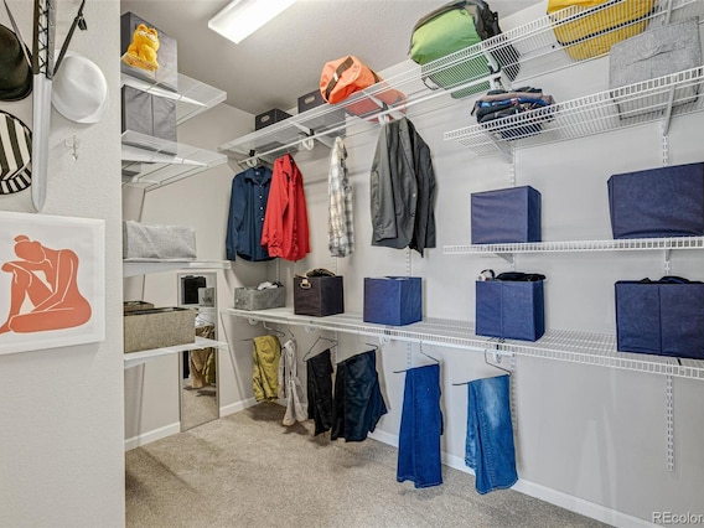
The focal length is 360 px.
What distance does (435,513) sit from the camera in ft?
6.07

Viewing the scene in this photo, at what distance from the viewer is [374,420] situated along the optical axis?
251 cm

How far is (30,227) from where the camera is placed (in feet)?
3.61

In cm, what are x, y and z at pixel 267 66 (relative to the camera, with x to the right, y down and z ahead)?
(-60, -139, 253)

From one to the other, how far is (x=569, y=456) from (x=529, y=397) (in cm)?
32

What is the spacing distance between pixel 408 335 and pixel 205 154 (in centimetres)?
147

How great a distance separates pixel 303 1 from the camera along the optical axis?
1.95 meters

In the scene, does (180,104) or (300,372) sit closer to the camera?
(180,104)

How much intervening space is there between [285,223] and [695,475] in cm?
268

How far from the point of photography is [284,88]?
2871 mm

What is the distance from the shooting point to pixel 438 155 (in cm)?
239

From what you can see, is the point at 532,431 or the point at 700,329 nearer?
the point at 700,329

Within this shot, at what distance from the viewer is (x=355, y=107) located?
2343mm

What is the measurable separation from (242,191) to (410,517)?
2.55 meters

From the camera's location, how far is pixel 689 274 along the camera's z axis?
1.67 meters

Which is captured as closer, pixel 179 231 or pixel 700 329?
pixel 700 329

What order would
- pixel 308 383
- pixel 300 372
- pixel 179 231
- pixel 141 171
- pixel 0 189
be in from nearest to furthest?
pixel 0 189 → pixel 179 231 → pixel 141 171 → pixel 308 383 → pixel 300 372

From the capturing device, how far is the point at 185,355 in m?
2.79

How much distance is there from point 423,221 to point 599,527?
1.76m

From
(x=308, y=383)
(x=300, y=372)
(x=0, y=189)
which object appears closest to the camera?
(x=0, y=189)

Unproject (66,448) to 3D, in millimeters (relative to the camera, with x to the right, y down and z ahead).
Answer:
(-949, 611, 1165)

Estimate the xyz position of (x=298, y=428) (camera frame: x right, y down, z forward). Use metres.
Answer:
(-0.42, 1.25, 2.76)

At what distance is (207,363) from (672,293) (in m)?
2.91
